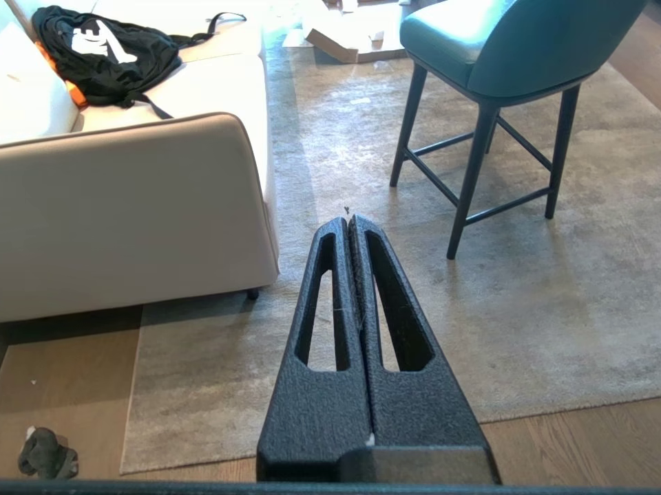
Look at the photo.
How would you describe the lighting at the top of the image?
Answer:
Bright and somewhat overexposed.
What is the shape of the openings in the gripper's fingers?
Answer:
The openings are elongated and taper towards the fingertips.
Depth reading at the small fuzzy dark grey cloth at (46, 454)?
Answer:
100.5 centimeters
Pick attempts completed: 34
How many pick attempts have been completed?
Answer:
34 pick attempts.
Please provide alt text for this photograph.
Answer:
A black gripper points towards a rug in a room with a pale sofa and a blue-green high chair.
